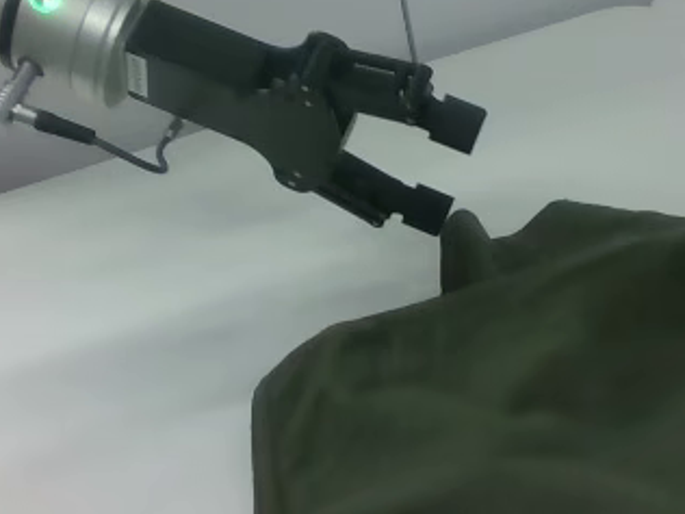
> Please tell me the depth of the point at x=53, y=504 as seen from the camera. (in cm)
approximately 50 cm
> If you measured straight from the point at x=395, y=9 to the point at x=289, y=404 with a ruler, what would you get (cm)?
approximately 44 cm
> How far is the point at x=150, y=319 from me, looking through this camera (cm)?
approximately 62 cm
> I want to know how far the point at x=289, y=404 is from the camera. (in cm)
approximately 52 cm
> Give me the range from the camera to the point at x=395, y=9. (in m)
approximately 0.89 m
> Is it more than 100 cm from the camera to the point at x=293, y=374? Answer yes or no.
no
